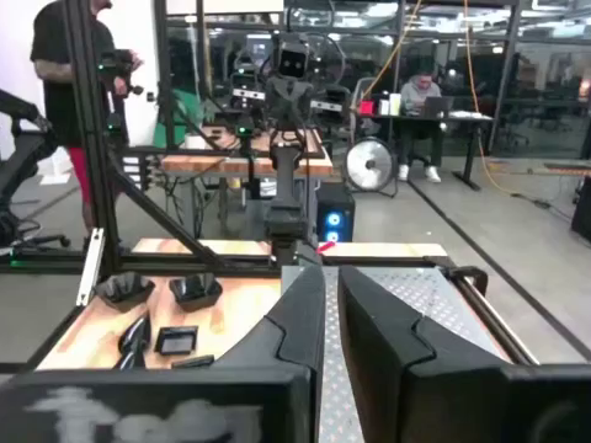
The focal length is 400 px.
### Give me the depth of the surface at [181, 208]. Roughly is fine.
2.0 m

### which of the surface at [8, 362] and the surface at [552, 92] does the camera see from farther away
The surface at [552, 92]

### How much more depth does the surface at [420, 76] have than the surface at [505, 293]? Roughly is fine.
1.7 m

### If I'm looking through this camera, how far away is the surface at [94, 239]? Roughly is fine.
0.8 m

